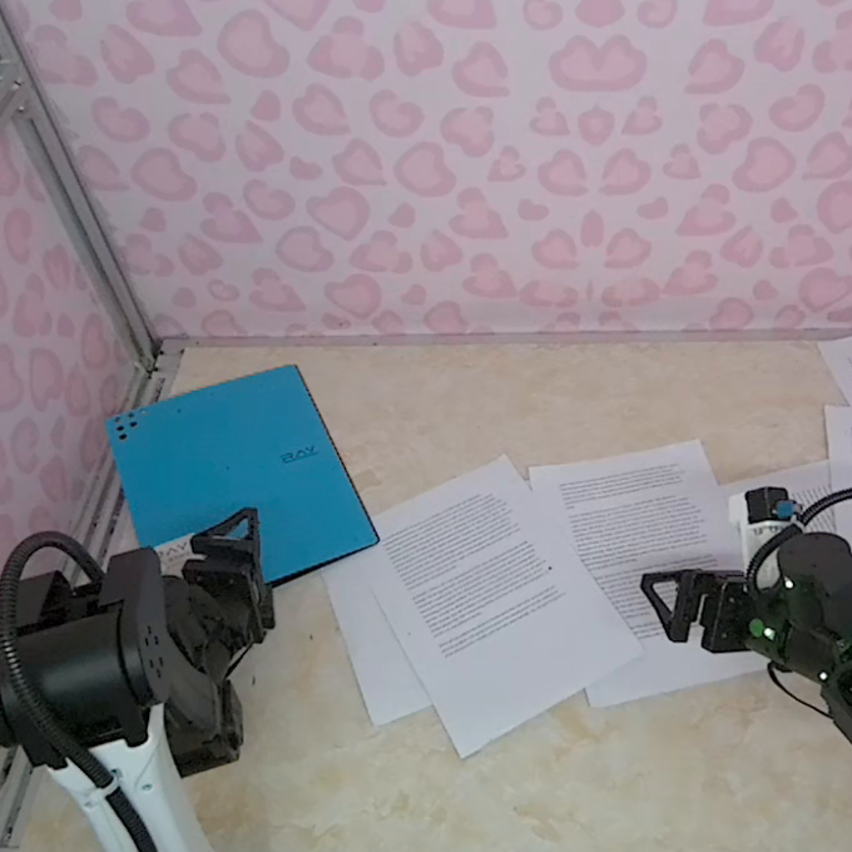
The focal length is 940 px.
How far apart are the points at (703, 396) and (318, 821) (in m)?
0.654
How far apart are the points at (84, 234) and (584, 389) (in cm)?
62.2
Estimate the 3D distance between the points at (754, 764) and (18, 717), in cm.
62.6
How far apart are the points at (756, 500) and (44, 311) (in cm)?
80.6
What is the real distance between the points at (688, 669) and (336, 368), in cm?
59.3
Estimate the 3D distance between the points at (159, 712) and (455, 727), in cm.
36.7
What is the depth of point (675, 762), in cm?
88.3
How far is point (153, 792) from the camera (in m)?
0.583
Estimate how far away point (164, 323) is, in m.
1.256
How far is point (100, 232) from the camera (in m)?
1.117
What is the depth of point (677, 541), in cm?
103.2
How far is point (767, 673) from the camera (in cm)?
81.3
